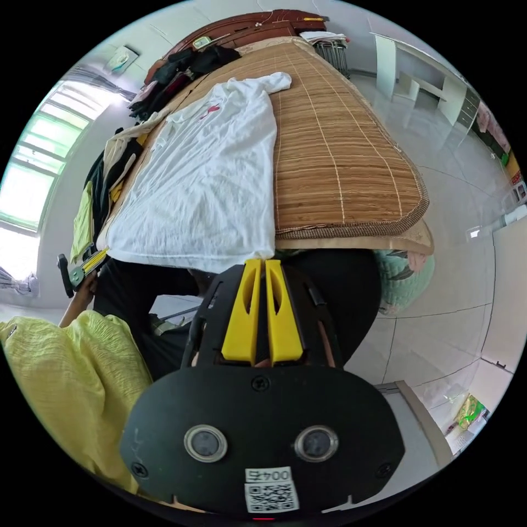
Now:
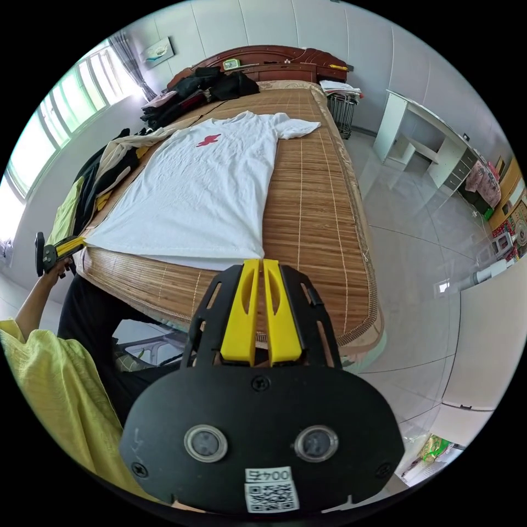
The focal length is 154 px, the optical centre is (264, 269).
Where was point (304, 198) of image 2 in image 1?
[319, 114]
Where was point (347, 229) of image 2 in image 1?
[369, 132]
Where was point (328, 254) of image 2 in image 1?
[357, 148]
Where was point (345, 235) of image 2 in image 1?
[370, 136]
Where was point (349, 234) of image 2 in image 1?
[373, 135]
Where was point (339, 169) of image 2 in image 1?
[345, 91]
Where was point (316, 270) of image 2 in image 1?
[350, 159]
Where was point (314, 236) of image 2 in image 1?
[339, 138]
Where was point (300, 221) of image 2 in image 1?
[320, 130]
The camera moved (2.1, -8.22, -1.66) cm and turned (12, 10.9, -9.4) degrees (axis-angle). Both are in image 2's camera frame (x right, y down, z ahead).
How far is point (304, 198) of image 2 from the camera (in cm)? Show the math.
Match in image 1: (319, 114)
Lens distortion: too large to triangulate
Depth ≈ 27.1 cm
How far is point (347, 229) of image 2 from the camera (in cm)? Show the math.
Match in image 1: (369, 132)
Lens distortion: too large to triangulate
Depth ≈ 23.3 cm
